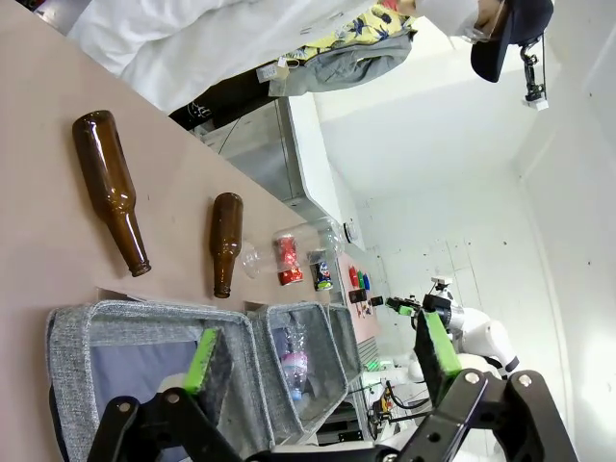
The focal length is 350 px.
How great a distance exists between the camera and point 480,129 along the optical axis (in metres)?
2.330

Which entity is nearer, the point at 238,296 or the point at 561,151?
the point at 238,296

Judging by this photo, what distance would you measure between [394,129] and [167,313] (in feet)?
7.080

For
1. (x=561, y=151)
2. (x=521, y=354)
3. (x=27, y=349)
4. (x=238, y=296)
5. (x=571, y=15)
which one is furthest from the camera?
(x=521, y=354)

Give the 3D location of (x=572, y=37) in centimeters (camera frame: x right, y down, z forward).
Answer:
(152.2, -115.2, 133.8)

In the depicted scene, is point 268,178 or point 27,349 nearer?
point 27,349

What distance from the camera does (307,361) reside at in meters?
0.779

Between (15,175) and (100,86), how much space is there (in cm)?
20.1

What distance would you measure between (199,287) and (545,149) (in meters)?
2.863

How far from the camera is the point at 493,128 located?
2328mm

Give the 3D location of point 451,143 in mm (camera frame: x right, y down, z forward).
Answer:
(1125, -727, 2514)

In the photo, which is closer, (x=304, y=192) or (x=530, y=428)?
(x=530, y=428)

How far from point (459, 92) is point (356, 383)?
1884 millimetres

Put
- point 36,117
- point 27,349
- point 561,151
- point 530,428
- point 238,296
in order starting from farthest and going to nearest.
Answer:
point 561,151 > point 238,296 > point 36,117 > point 27,349 > point 530,428

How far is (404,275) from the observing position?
3.373m

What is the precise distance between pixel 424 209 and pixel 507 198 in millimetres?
887

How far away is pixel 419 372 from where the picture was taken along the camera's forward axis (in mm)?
1937

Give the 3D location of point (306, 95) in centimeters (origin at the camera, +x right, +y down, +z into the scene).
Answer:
(-1.1, -74.0, 173.1)

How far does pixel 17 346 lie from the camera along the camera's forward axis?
214 mm

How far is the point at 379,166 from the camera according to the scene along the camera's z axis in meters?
2.740

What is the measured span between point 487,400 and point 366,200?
11.405ft

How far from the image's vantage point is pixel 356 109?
1937 millimetres

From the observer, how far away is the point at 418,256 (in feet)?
10.983
